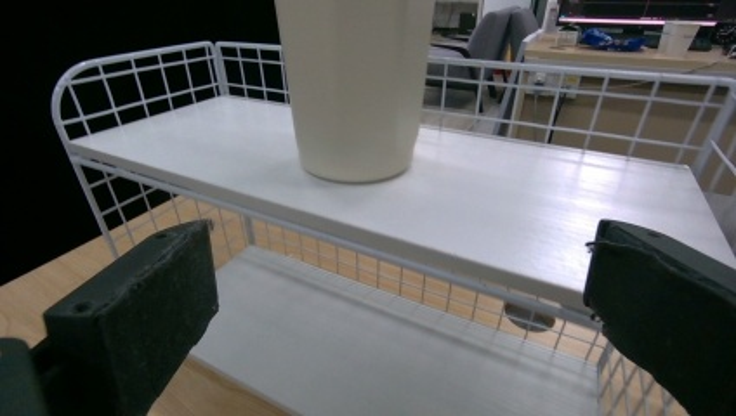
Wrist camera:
From where the camera stands, is pixel (577, 383) or pixel (604, 117) closer?
pixel (577, 383)
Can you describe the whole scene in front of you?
A white wire-sided rack with two flat white shelves stands in front of me, and a plain off-white container shaped like a cup sits on the upper shelf while the lower one looks empty. My two dark gripper fingers show at the left and right edges. Behind the rack there is a grey chair and a desk with a screen and some items on it.
Figure out the depth difference between pixel (221, 245) and the closer pixel (422, 316)
Report lengths in cm.
13.3 centimetres
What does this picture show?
It shows an off-white cup-like container on the top shelf of a white wire rack, seen between two dark gripper fingers in an office-like room.
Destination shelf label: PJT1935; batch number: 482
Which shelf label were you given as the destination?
PJT1935
Which is at a greater distance from the camera, the cup at (354, 89) or pixel (408, 335)?
pixel (408, 335)
